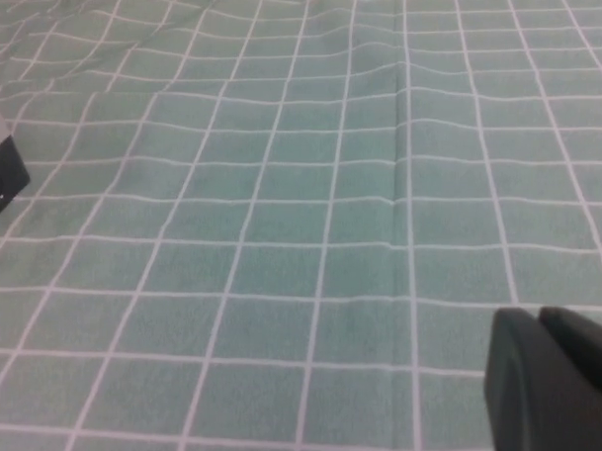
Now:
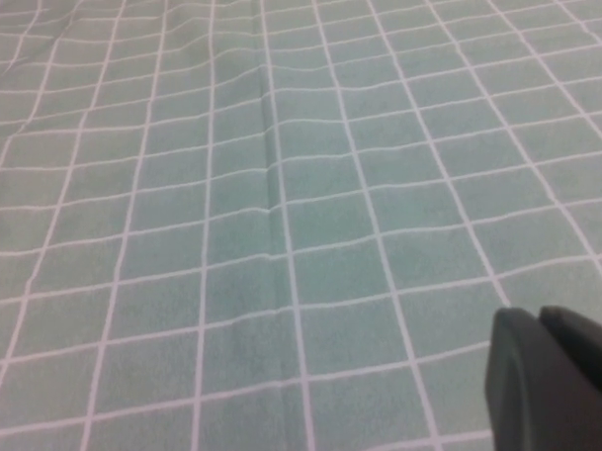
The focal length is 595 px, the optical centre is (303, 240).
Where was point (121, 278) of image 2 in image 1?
[245, 240]
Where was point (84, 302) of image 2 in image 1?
[210, 255]
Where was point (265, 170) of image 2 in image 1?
[393, 163]
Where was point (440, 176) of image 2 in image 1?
[576, 199]
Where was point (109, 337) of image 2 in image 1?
[231, 291]
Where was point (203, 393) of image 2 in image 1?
[314, 359]
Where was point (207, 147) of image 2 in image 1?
[337, 133]
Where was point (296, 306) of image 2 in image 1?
[413, 297]
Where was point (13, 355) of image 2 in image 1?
[143, 289]
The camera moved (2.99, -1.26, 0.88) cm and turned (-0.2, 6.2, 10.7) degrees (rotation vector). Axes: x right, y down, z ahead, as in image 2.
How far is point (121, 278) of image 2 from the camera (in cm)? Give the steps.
Same point in image 1: (245, 240)
Lens distortion: small
Corrected for the turn = (245, 240) rotated by (0.2, -6.2, -10.7) degrees = (180, 255)
Parallax in x = 180 − 121 = 59 px
Pixels from centre = 180 − 303 = -123 px
Depth = (focal length × move right − pixels from centre × move ahead) ÷ parallax = (595 × 2.99 − (-123) × 0.88) ÷ 59 = (1779.05 − (-108.24)) ÷ 59 = 1887.29 ÷ 59 = 32.0 cm
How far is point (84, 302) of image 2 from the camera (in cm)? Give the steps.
Same point in image 1: (210, 255)
Lens distortion: small
Corrected for the turn = (210, 255) rotated by (0.2, -6.2, -10.7) degrees = (147, 277)
Parallax in x = 147 − 84 = 63 px
Pixels from centre = 147 − 303 = -156 px
Depth = (focal length × move right − pixels from centre × move ahead) ÷ parallax = (595 × 2.99 − (-156) × 0.88) ÷ 63 = (1779.05 − (-137.28)) ÷ 63 = 1916.33 ÷ 63 = 30.4 cm
